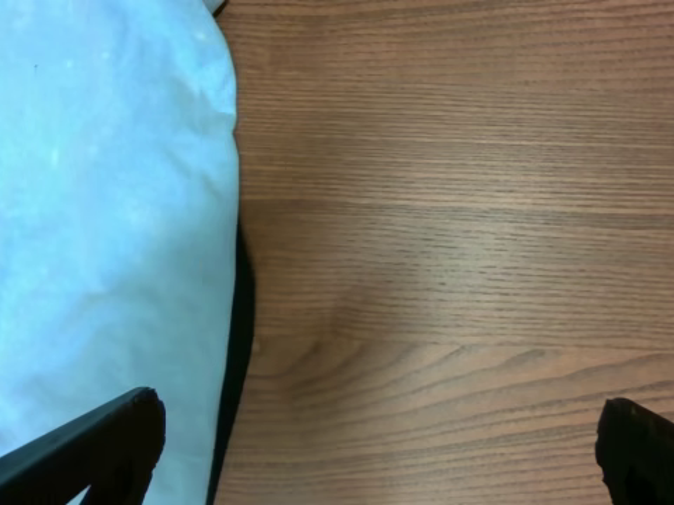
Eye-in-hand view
### What move in the plane at right angles to the fingers makes the tool tip face the cloth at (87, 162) head-on? No need to be exact.
Slide 7 in left and 0 in up.

